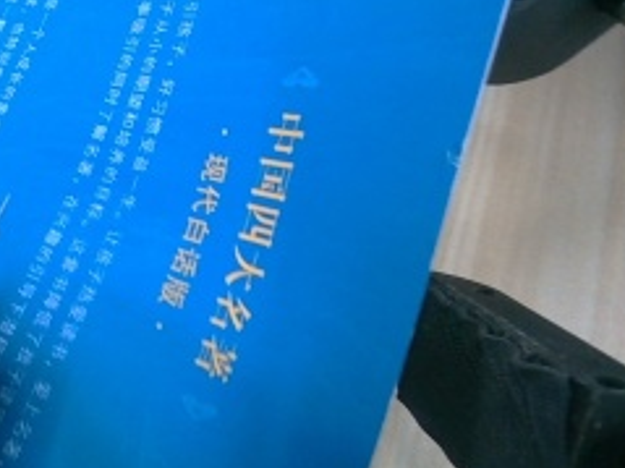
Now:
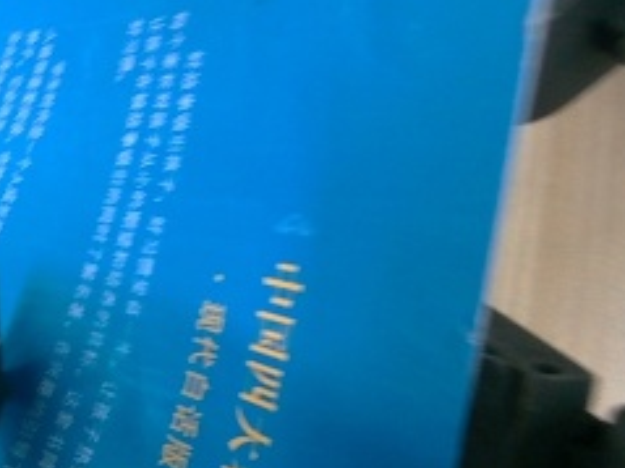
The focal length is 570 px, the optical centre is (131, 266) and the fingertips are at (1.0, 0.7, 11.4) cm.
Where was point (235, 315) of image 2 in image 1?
[237, 164]
